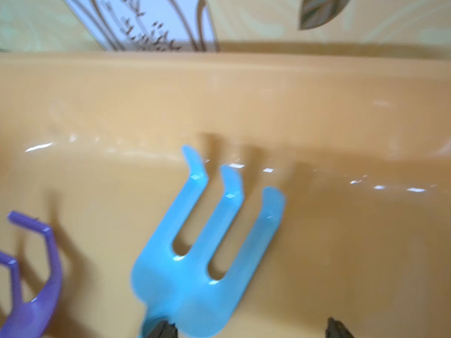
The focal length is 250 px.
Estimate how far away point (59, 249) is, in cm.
17.3
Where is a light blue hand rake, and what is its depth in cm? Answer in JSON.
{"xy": [186, 299], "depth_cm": 14.4}
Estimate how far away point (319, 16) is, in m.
0.163
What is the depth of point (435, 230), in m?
0.132
